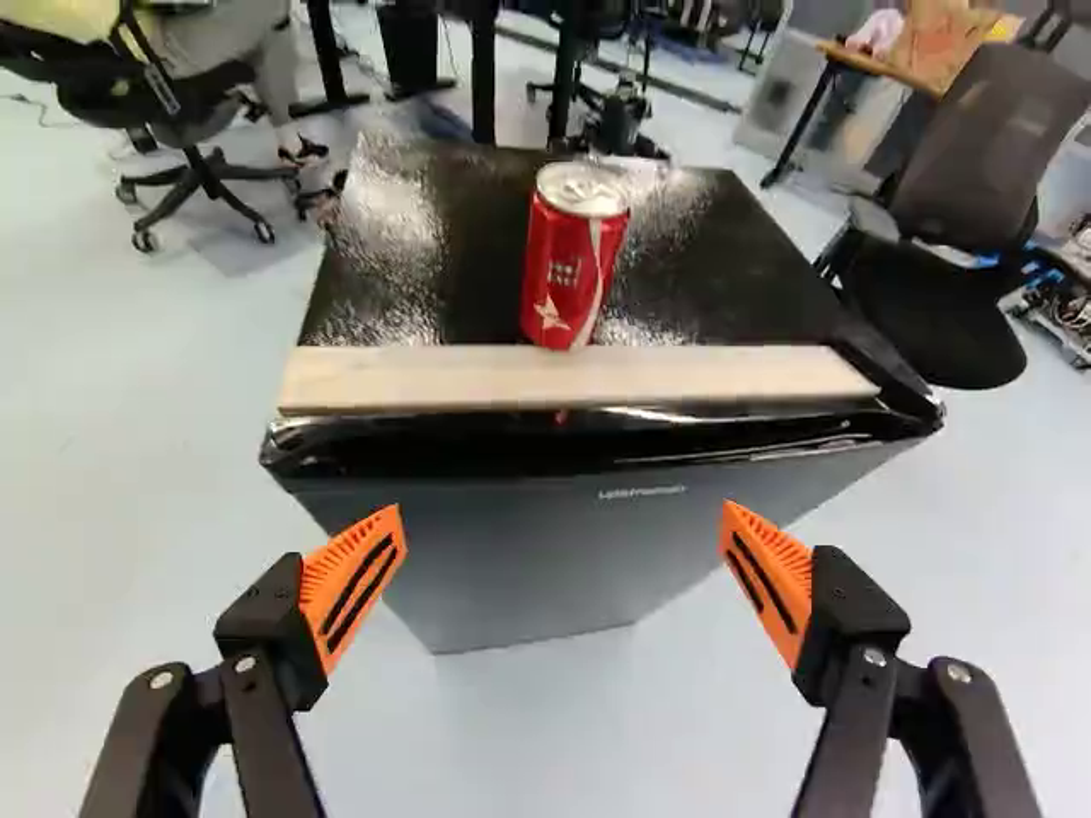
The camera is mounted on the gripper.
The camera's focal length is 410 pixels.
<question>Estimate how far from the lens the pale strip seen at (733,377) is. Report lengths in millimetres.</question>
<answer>311 millimetres</answer>
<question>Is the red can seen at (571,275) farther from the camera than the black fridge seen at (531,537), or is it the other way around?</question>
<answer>The black fridge</answer>
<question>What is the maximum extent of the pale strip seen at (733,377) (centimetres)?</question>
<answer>42.0 centimetres</answer>
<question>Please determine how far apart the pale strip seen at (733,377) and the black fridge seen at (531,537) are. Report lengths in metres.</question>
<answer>0.213 metres</answer>
